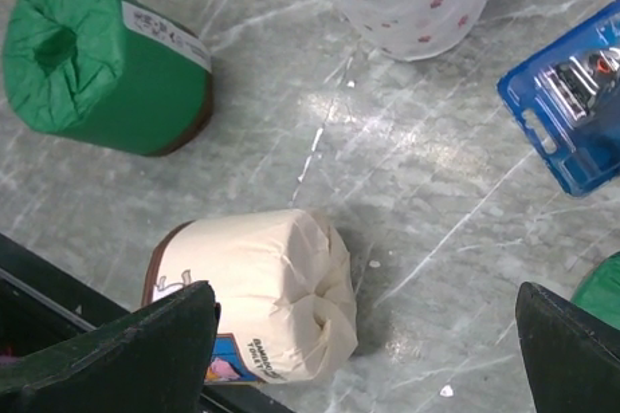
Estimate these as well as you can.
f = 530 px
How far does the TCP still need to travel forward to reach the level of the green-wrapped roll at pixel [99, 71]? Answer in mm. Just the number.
224

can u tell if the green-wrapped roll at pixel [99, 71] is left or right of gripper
left

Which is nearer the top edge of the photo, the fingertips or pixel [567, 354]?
the fingertips

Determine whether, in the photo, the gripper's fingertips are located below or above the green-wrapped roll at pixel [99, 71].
below

